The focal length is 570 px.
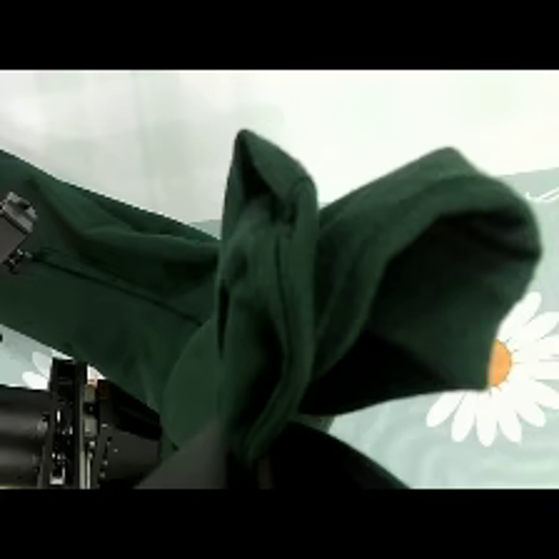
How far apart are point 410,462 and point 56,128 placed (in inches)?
15.24

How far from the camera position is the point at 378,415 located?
43.5cm

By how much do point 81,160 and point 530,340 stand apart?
373 mm

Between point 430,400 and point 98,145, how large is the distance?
329 mm

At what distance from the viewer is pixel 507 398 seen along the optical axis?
418 mm

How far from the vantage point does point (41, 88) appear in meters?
0.469

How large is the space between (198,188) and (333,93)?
4.92 inches

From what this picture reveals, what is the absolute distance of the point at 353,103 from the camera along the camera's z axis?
1.412ft

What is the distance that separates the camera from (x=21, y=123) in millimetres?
475

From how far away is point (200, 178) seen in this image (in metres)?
0.453

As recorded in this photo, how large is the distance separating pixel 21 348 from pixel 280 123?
280 mm

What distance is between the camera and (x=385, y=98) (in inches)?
16.77

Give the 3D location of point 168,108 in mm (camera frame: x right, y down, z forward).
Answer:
(-59, -161, 454)

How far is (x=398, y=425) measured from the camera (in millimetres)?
433

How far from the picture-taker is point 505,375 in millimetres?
418

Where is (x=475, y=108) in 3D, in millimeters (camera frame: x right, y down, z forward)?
(168, -147, 415)

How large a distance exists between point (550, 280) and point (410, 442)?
0.506 feet

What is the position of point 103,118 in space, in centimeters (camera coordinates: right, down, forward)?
(-11.3, -15.6, 46.3)
